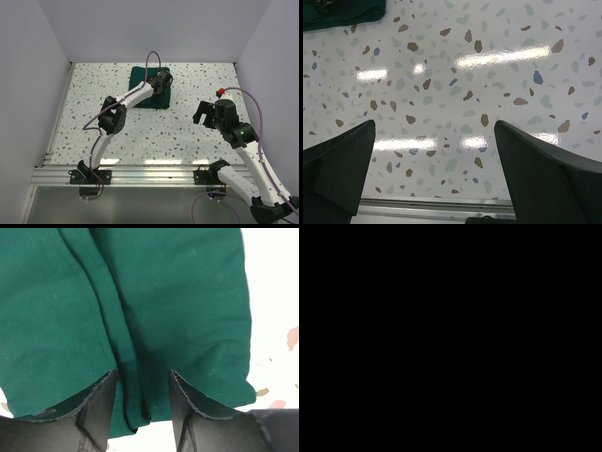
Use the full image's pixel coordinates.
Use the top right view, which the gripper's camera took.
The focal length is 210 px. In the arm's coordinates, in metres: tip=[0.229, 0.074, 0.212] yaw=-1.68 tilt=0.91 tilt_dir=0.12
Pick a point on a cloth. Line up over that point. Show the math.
Cloth: pixel (342, 15)
Spot straight below the gripper: (470, 111)
Gap right in the picture ≈ -0.220 m
Gap up in the picture ≈ 0.169 m
Picture right, in the arm's axes = (cos(yaw), sin(yaw)) = (cos(-1.68), sin(-1.68)) = (-0.109, -0.994)
Picture up, in the arm's axes = (-sin(yaw), cos(yaw)) = (0.994, -0.109)
Move = gap right × picture right + gap up × picture up = -0.220 × (-0.109, -0.994) + 0.169 × (0.994, -0.109) = (0.192, 0.200) m
Goal = tip + move = (0.229, 0.074) + (0.192, 0.200) = (0.421, 0.274) m
Distance to move = √(0.192² + 0.200²) = 0.277 m
Lined up already (within 0.02 m)? 0.277 ≥ 0.02, so no
